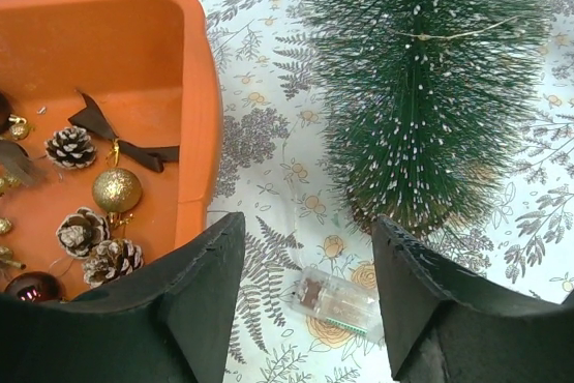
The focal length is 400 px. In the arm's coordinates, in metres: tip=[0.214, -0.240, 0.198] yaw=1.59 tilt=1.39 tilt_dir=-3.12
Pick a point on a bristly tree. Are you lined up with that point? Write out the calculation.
Bristly tree: at (428, 11)
Where the gripper would land, going straight down: (314, 317)
Gap right in the picture ≈ 0.054 m
Gap up in the picture ≈ 0.095 m
Picture right, in the arm's axes = (cos(yaw), sin(yaw)) = (cos(1.59), sin(1.59)) = (-0.019, 1.000)
Picture up, in the arm's axes = (-sin(yaw), cos(yaw)) = (-1.000, -0.019)
Move = gap right × picture right + gap up × picture up = 0.054 × (-0.019, 1.000) + 0.095 × (-1.000, -0.019) = (-0.096, 0.052) m
Goal = tip + move = (0.214, -0.240) + (-0.096, 0.052) = (0.118, -0.188) m
Length of the move = √((-0.096)² + 0.052²) = 0.109 m
Lined up (within 0.02 m)? 0.109 ≥ 0.02, so no
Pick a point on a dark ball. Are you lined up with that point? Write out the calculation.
Dark ball: at (37, 286)
Where the gripper would land, going straight down: (314, 317)
Gap right in the picture ≈ -0.203 m
Gap up in the picture ≈ 0.014 m
Picture right, in the arm's axes = (cos(yaw), sin(yaw)) = (cos(1.59), sin(1.59)) = (-0.019, 1.000)
Picture up, in the arm's axes = (-sin(yaw), cos(yaw)) = (-1.000, -0.019)
Move = gap right × picture right + gap up × picture up = -0.203 × (-0.019, 1.000) + 0.014 × (-1.000, -0.019) = (-0.010, -0.203) m
Goal = tip + move = (0.214, -0.240) + (-0.010, -0.203) = (0.204, -0.443) m
Length of the move = √((-0.010)² + (-0.203)²) = 0.203 m
Lined up (within 0.02 m)? 0.203 ≥ 0.02, so no
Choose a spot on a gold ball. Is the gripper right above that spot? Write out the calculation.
Gold ball: at (118, 188)
Where the gripper would land, going straight down: (314, 317)
Gap right in the picture ≈ -0.158 m
Gap up in the picture ≈ 0.091 m
Picture right, in the arm's axes = (cos(yaw), sin(yaw)) = (cos(1.59), sin(1.59)) = (-0.019, 1.000)
Picture up, in the arm's axes = (-sin(yaw), cos(yaw)) = (-1.000, -0.019)
Move = gap right × picture right + gap up × picture up = -0.158 × (-0.019, 1.000) + 0.091 × (-1.000, -0.019) = (-0.088, -0.160) m
Goal = tip + move = (0.214, -0.240) + (-0.088, -0.160) = (0.126, -0.400) m
Length of the move = √((-0.088)² + (-0.160)²) = 0.183 m
Lined up (within 0.02 m)? 0.183 ≥ 0.02, so no
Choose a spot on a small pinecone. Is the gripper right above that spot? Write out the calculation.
Small pinecone: at (69, 149)
Where the gripper would land, going straight down: (314, 317)
Gap right in the picture ≈ -0.210 m
Gap up in the picture ≈ 0.129 m
Picture right, in the arm's axes = (cos(yaw), sin(yaw)) = (cos(1.59), sin(1.59)) = (-0.019, 1.000)
Picture up, in the arm's axes = (-sin(yaw), cos(yaw)) = (-1.000, -0.019)
Move = gap right × picture right + gap up × picture up = -0.210 × (-0.019, 1.000) + 0.129 × (-1.000, -0.019) = (-0.125, -0.212) m
Goal = tip + move = (0.214, -0.240) + (-0.125, -0.212) = (0.089, -0.452) m
Length of the move = √((-0.125)² + (-0.212)²) = 0.246 m
Lined up (within 0.02 m)? 0.246 ≥ 0.02, so no
